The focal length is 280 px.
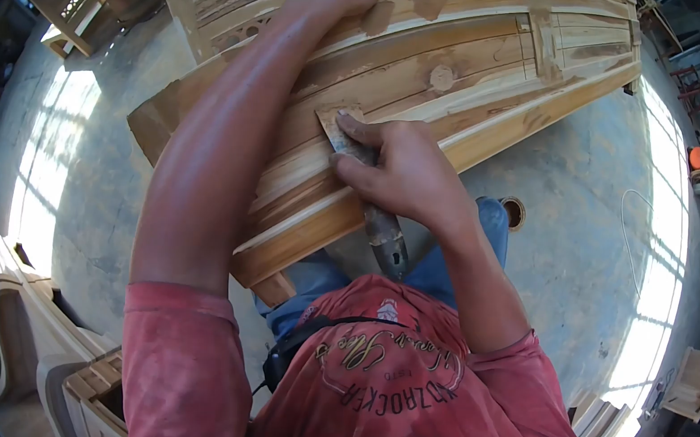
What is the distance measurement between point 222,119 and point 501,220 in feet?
1.86

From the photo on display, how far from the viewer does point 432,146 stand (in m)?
0.21

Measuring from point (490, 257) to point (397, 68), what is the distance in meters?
0.22

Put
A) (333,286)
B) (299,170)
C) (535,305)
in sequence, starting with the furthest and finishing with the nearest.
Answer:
(535,305)
(333,286)
(299,170)

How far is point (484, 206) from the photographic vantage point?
0.55 meters

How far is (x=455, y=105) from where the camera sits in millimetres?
315

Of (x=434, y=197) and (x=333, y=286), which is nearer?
(x=434, y=197)

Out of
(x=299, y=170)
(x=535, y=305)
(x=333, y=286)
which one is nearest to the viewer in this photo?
(x=299, y=170)

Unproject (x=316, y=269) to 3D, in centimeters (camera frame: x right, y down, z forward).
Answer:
(-6.7, 10.1, 53.6)

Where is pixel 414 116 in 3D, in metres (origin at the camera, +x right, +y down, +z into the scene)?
(0.074, -0.121, 0.304)

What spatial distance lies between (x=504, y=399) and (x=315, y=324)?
33.8cm

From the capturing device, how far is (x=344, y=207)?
0.33 meters

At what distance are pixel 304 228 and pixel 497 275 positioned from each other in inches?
8.65

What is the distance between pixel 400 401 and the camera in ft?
0.74

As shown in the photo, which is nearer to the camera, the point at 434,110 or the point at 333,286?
the point at 434,110

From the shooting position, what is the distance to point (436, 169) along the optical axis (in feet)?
0.68

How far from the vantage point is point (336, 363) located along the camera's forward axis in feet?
0.95

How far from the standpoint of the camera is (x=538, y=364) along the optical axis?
23.2 cm

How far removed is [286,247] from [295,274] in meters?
0.21

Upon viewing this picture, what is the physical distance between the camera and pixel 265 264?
329mm

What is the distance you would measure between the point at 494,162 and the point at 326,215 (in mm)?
773

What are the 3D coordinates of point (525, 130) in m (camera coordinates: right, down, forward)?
(0.275, -0.143, 0.357)

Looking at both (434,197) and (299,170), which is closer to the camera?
(434,197)
